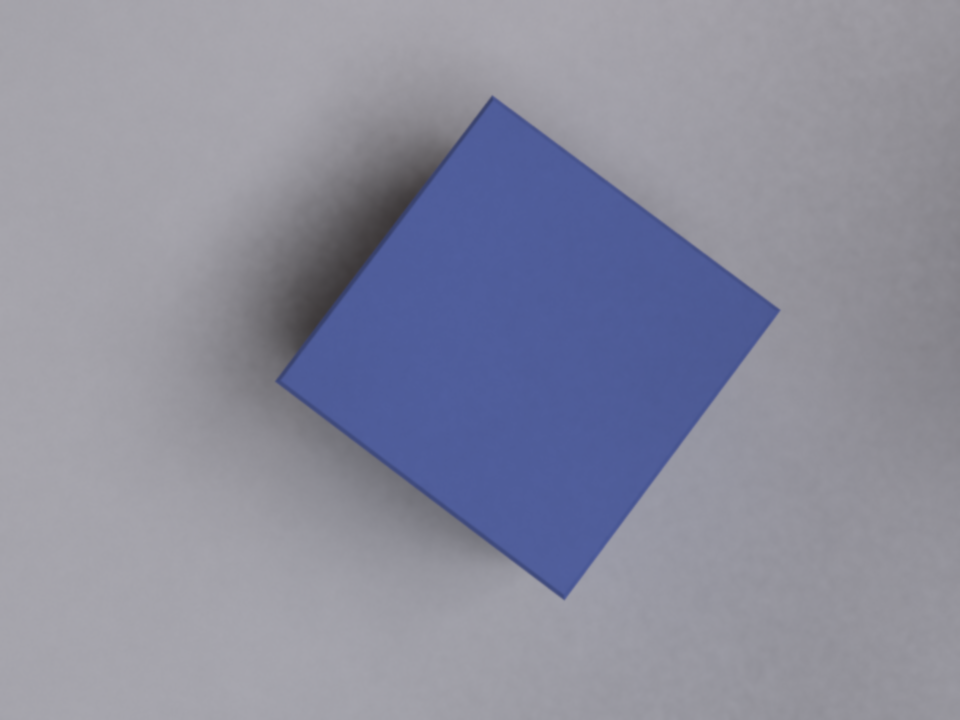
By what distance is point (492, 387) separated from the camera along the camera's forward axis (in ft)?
0.71

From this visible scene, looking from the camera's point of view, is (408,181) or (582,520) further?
(408,181)

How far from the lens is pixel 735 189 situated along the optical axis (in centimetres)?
27.4

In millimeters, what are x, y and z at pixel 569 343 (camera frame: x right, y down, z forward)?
(14, -3, 216)

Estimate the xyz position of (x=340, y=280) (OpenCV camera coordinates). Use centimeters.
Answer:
(-2.8, -1.6, 27.4)

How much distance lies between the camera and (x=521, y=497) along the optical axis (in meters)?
0.21

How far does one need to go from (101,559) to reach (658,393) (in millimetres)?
122

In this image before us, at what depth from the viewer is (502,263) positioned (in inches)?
8.53

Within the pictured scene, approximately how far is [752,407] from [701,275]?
0.208 ft

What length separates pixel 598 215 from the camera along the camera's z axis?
217 mm

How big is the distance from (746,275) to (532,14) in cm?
6.8

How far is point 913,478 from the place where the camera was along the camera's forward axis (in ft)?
0.89

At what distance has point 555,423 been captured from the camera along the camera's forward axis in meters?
0.21

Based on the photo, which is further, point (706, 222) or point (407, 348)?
point (706, 222)

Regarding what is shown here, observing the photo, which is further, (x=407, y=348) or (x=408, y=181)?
(x=408, y=181)

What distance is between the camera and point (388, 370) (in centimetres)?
21.6

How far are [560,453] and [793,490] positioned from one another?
0.08 m
